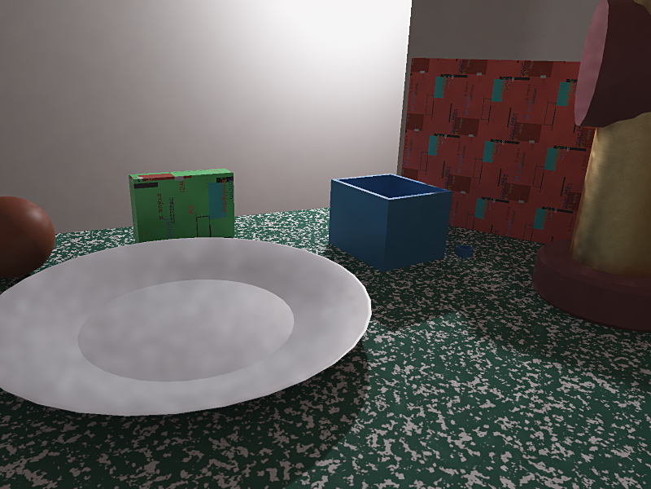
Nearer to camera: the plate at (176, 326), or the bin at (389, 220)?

plate

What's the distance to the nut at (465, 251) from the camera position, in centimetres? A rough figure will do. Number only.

49

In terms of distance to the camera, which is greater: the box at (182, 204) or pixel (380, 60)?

pixel (380, 60)

